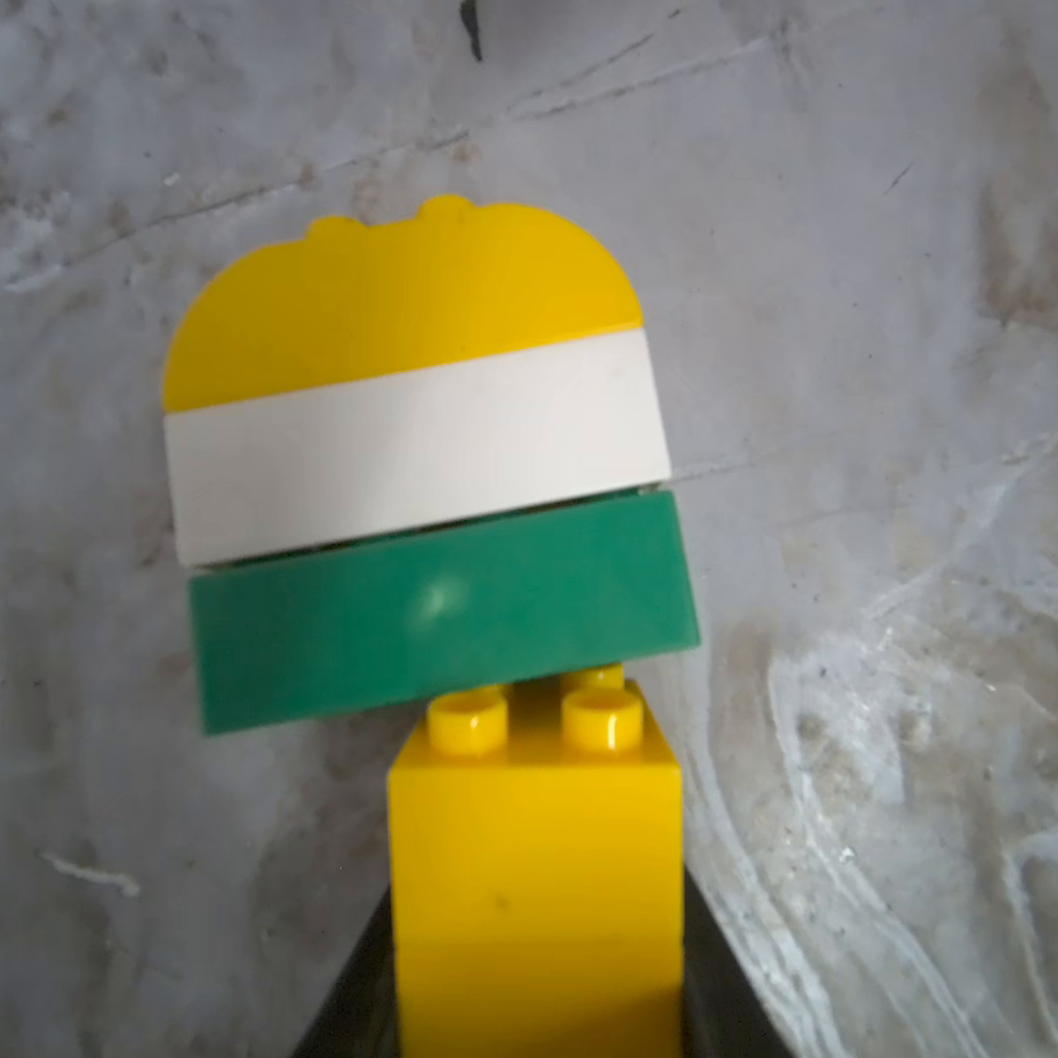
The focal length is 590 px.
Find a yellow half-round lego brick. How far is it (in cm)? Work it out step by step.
Pixel: (458, 284)
Edges: (178, 328), (606, 251)
Apparent size = √((606 - 178)² + (328 - 251)²) = 435 px
Actual size ≈ 5.7 cm
Distance from the camera = focal length × actual size / apparent size = 590 × 5.7 / 435 = 7.7 cm
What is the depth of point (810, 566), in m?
0.107
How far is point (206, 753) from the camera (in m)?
0.105
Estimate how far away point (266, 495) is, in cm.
7.6
